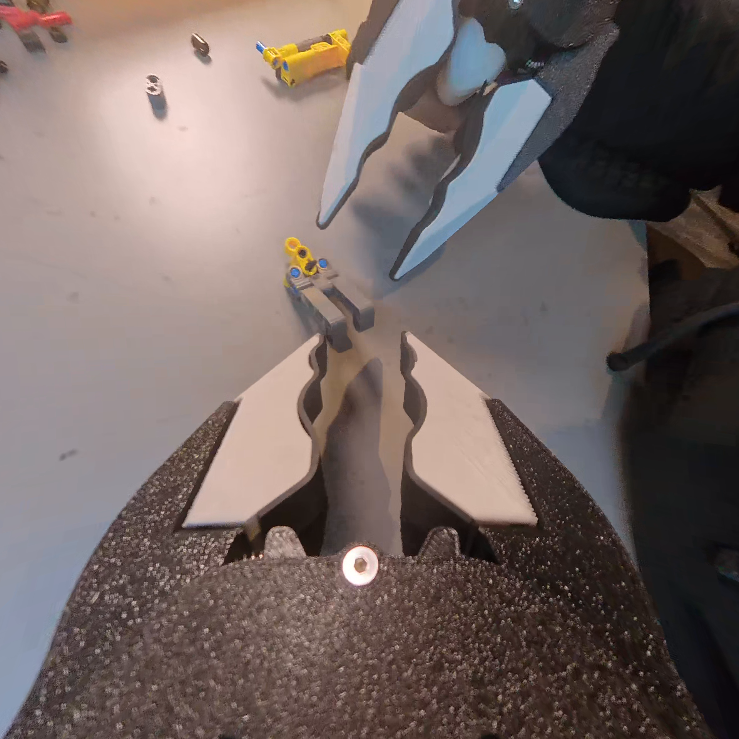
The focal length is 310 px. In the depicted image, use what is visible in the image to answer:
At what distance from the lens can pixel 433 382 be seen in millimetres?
103

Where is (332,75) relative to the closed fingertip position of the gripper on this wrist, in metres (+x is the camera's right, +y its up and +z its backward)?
(-0.027, 0.203, -0.076)

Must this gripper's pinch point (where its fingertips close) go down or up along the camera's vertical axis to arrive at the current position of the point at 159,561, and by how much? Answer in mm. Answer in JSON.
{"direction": "down", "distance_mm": 49}

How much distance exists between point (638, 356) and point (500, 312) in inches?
3.88

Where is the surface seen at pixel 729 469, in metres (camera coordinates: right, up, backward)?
(0.176, -0.049, -0.152)

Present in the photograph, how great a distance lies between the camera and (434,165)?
0.766 ft

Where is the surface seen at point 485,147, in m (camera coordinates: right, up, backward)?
(0.054, 0.102, -0.143)

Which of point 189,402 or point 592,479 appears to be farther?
point 592,479

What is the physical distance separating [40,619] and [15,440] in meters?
0.065

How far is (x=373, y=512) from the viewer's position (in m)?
0.151

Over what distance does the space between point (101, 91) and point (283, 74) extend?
10.7 centimetres

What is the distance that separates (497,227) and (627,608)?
24.0 centimetres

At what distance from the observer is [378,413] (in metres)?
0.166

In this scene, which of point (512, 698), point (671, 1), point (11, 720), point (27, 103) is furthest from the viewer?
point (671, 1)

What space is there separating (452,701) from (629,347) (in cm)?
28.1

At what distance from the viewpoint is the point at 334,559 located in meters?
0.054

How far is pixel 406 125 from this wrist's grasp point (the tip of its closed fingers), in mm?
195

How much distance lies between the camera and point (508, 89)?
0.135 m

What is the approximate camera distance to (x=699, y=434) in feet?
0.541

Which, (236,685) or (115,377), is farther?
(115,377)

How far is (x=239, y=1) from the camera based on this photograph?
0.731ft

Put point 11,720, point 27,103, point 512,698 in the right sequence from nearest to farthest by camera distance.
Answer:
point 512,698 → point 11,720 → point 27,103

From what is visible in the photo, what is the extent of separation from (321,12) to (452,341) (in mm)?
285

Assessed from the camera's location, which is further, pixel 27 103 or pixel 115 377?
pixel 27 103

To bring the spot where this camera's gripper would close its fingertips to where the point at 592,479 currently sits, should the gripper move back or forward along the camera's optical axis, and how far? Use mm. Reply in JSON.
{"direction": "forward", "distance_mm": 41}

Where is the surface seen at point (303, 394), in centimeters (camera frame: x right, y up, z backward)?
(-2.1, -0.8, -9.7)

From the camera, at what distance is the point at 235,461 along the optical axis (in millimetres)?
75
